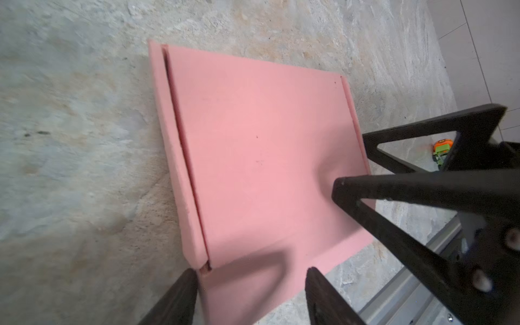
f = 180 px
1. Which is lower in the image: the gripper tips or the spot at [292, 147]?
The gripper tips
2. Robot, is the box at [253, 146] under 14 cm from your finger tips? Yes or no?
Yes
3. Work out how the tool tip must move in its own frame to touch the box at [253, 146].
Right 0.3 cm, up 5.4 cm, forward 3.7 cm
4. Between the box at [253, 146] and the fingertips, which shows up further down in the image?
The fingertips
